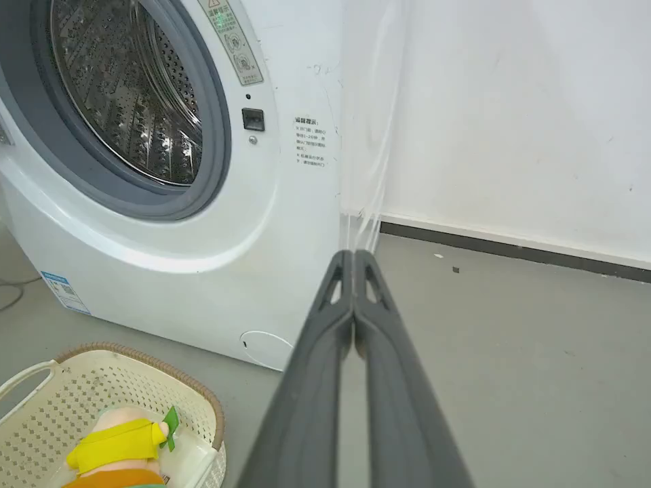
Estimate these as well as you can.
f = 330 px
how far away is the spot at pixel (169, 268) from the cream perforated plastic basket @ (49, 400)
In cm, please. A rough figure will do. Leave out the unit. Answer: 26
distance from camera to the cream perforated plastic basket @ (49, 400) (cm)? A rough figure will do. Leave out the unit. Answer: 51
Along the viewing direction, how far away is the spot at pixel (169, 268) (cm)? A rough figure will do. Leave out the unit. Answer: 53
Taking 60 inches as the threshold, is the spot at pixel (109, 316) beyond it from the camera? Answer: nope
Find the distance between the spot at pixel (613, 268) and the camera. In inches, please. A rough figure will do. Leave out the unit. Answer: 32
